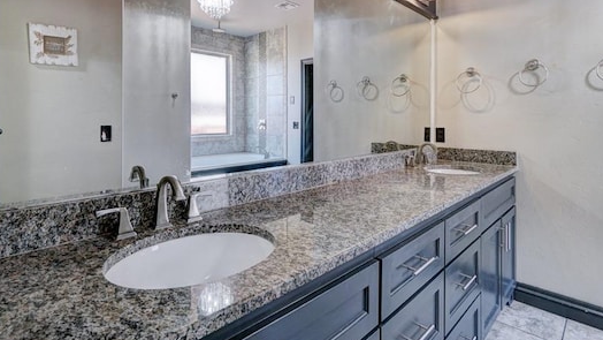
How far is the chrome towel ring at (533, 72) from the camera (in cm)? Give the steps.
Edge pixels: (534, 58), (534, 88)
True span ≈ 19.2 cm
Span in pixels = 88 − 58 = 30 px
Focal length ≈ 340 px
Depth = focal length × true span / span in pixels = 340 × 19.2 / 30 = 217.6 cm
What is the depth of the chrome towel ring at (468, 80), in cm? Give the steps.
Edge pixels: (468, 67), (468, 93)
True span ≈ 19.2 cm
Span in pixels = 93 − 67 = 26 px
Depth = focal length × true span / span in pixels = 340 × 19.2 / 26 = 251.1 cm
